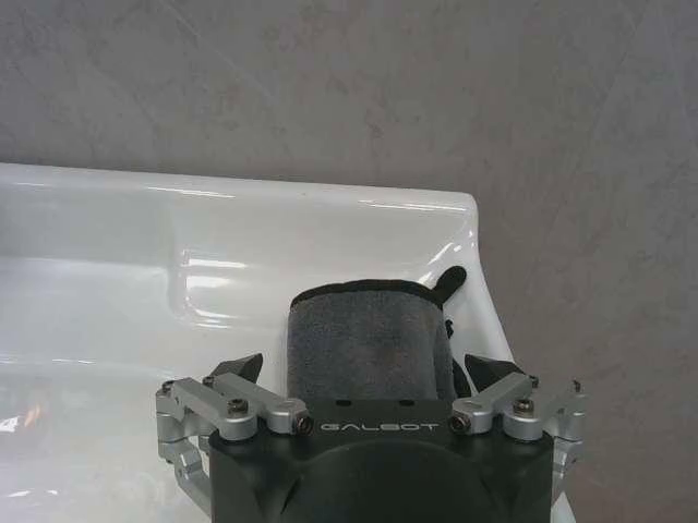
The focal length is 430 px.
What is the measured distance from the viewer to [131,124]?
295 mm

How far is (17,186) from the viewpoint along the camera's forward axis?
11.57 inches

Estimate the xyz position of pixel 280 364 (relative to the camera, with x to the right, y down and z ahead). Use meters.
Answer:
(-0.039, 0.065, 0.272)

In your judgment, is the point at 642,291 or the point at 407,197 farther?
the point at 642,291

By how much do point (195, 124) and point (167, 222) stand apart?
0.07 meters

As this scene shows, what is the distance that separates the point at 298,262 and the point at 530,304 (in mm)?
242

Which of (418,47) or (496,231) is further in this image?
(496,231)

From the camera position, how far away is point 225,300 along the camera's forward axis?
302mm

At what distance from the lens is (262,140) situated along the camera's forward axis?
0.30m

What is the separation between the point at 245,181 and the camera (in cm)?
30.8

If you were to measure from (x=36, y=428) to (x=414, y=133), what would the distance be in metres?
0.31

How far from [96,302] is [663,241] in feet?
1.52

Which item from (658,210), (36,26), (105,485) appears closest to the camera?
(105,485)

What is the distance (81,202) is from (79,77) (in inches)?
3.25

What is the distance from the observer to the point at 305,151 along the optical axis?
310mm

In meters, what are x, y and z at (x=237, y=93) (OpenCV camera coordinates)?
(-0.070, -0.114, 0.283)

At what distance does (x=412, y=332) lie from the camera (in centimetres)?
22.8

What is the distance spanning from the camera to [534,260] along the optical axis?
1.239ft

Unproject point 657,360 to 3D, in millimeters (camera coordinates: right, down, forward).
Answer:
(349, 107, 461)

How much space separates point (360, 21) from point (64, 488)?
31.6cm

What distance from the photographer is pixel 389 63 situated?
27.4 centimetres

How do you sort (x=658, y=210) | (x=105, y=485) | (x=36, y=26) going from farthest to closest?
(x=658, y=210)
(x=36, y=26)
(x=105, y=485)

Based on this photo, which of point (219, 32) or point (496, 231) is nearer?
point (219, 32)
